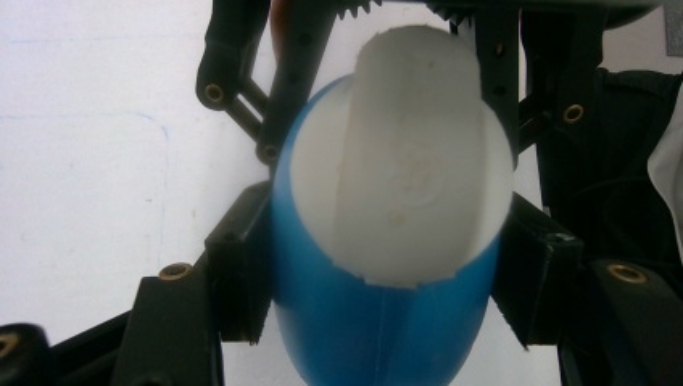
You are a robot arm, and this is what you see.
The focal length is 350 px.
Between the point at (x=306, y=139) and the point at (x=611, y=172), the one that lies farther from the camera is the point at (x=611, y=172).
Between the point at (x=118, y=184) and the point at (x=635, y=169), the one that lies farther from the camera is the point at (x=635, y=169).
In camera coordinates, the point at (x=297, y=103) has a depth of 91mm.
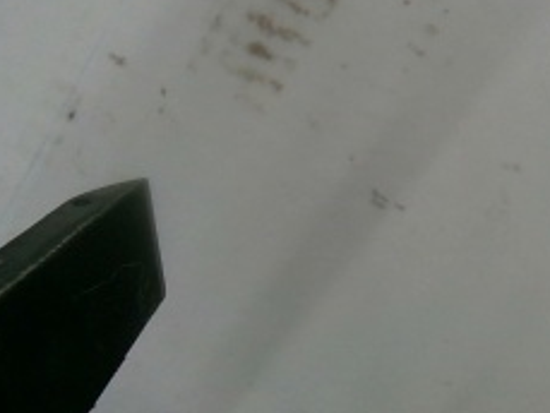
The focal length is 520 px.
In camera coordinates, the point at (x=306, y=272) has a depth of 233mm.
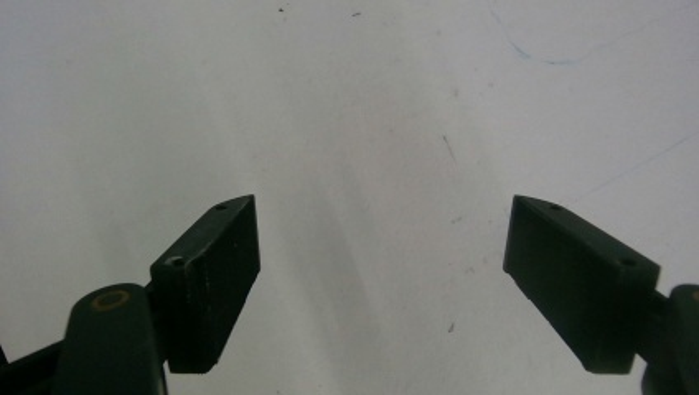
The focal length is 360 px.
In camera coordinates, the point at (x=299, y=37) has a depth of 194mm.
